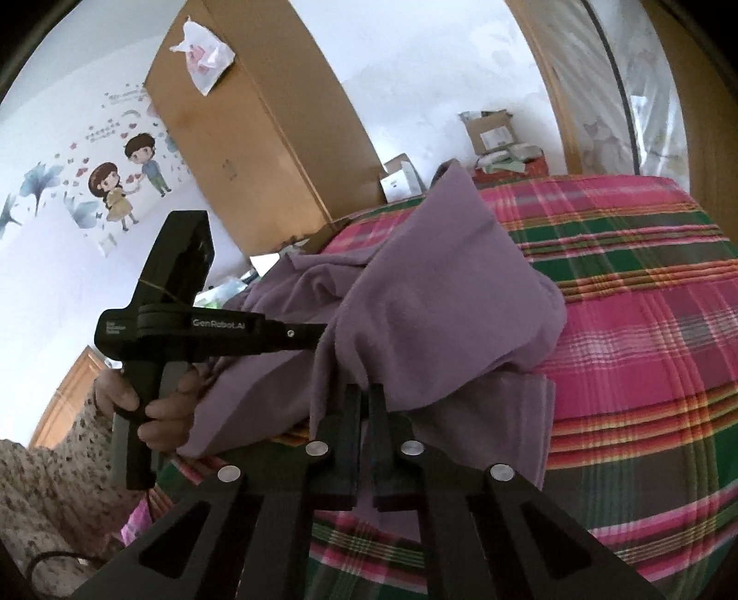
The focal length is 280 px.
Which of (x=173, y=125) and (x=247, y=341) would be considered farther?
(x=173, y=125)

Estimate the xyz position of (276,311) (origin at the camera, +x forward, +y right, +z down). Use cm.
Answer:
(35.3, -11.6, -0.8)

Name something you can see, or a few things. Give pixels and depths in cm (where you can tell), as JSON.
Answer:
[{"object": "white plastic bag", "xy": [203, 58]}, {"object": "tall brown wooden wardrobe", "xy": [258, 125], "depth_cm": 89.8}, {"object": "floral sleeve", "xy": [42, 485]}]

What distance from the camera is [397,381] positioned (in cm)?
13.2

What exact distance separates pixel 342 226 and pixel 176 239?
443mm

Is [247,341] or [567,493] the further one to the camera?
[247,341]

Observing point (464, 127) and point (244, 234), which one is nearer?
point (464, 127)

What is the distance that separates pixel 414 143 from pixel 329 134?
0.445 m

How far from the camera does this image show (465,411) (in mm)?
153

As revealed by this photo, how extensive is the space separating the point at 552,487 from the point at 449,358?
0.095 m

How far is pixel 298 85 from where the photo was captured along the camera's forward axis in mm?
921

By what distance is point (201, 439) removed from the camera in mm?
242

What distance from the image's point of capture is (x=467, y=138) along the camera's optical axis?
108.6 cm

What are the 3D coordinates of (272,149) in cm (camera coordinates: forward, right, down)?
(97.1, -38.9, -68.6)

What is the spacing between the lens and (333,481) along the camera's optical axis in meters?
0.071

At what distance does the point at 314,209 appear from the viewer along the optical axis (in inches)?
44.32

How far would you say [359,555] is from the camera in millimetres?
122

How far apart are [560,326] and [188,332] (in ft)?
0.754
